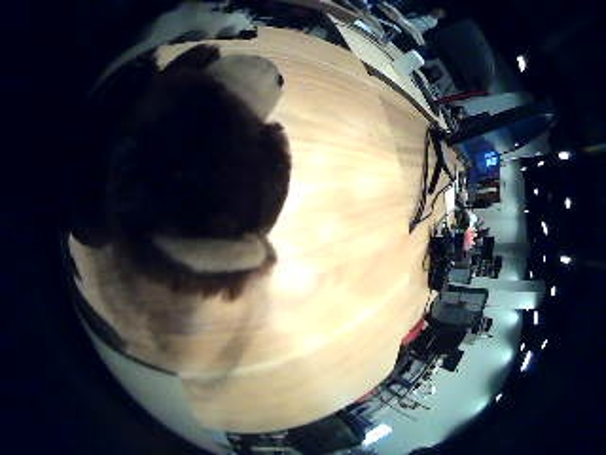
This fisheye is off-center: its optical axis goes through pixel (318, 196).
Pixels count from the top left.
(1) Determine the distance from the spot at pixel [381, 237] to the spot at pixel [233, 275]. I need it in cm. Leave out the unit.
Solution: 15.8
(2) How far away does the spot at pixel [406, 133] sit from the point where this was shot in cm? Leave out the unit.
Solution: 30.7
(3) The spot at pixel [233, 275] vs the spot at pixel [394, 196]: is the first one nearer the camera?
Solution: yes
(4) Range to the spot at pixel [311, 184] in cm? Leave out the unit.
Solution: 12.1
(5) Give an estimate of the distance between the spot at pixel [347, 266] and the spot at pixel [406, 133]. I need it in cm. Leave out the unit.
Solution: 37.0
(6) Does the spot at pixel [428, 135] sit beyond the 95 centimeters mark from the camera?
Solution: no
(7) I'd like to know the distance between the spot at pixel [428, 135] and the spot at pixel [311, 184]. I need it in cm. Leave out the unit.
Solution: 58.5
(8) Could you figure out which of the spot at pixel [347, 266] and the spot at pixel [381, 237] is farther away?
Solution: spot at pixel [381, 237]
